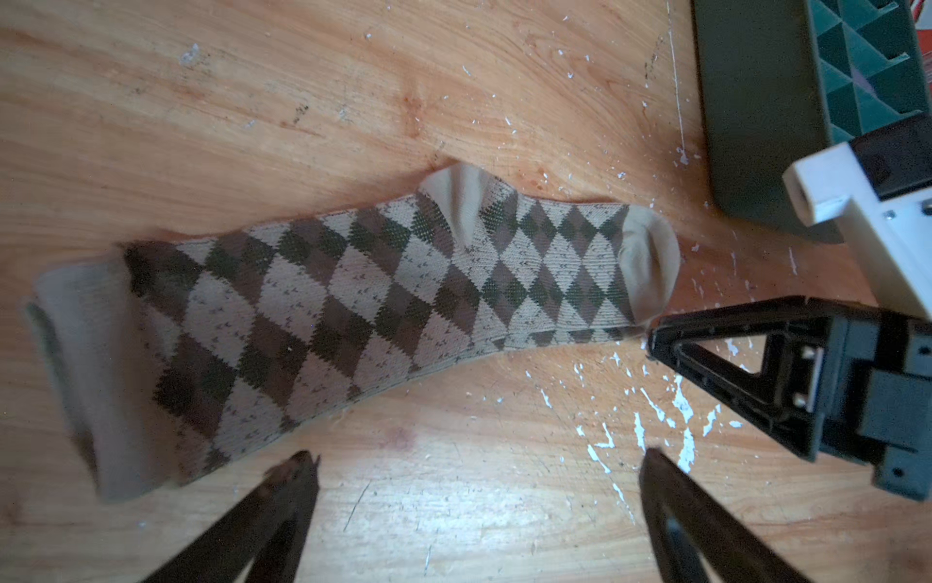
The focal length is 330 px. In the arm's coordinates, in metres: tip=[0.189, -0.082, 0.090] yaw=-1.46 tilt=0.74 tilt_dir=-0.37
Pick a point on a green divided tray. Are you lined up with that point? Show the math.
Green divided tray: pixel (810, 69)
Where the gripper would land if lowered vertically: (407, 415)
Offset right in the image ~ 0.262 m
Offset up in the image ~ 0.211 m
Image right, in the arm's axes = (cos(yaw), sin(yaw)) = (cos(-1.46), sin(-1.46)) = (0.111, -0.994)
Image up, in the arm's axes = (-sin(yaw), cos(yaw)) = (0.994, 0.111)
Move = offset right * image right + offset up * image up = 0.262 * (0.111, -0.994) + 0.211 * (0.994, 0.111) = (0.239, -0.237) m
New position = tip + move = (0.189, -0.082) + (0.239, -0.237) = (0.428, -0.319) m
Length of the move = sqrt(0.239**2 + (-0.237)**2) = 0.337 m
Lined up (within 0.02 m)? 0.337 >= 0.02, so no
